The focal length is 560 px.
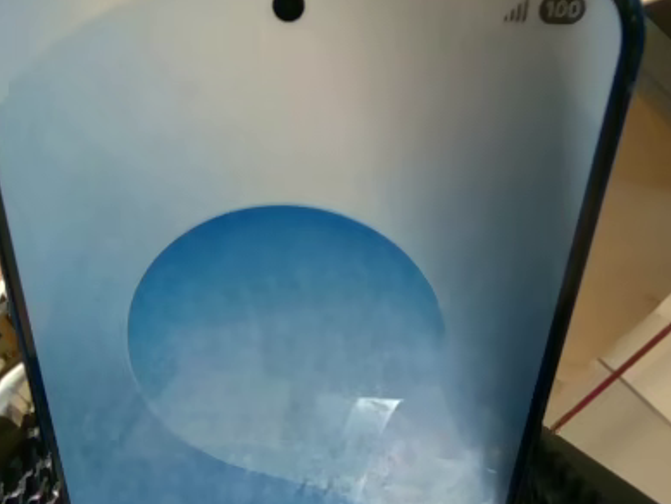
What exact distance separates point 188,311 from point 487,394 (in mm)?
46

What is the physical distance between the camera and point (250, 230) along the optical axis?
0.075 meters

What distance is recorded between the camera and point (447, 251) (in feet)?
0.253

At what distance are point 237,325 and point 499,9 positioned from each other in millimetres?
52

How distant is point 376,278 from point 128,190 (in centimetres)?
3.6

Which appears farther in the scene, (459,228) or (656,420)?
(656,420)

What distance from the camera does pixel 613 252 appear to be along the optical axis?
3.036 ft

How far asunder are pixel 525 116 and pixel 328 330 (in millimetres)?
38

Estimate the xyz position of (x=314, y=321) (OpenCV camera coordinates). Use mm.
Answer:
(-3, 10, 81)

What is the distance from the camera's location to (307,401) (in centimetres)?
8.6

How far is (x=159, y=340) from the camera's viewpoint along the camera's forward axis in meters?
0.080

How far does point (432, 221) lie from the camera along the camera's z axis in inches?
2.97

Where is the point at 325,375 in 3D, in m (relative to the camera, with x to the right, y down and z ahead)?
(-0.002, 0.019, 0.084)

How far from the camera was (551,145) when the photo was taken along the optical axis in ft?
0.235

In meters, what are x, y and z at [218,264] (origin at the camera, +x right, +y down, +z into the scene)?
(-0.016, 0.002, 0.076)

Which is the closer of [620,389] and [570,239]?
[570,239]

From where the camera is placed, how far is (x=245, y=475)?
9.0cm

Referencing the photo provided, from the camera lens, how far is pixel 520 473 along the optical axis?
9.0cm

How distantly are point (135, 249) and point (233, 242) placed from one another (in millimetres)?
14

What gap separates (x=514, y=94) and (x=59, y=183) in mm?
58
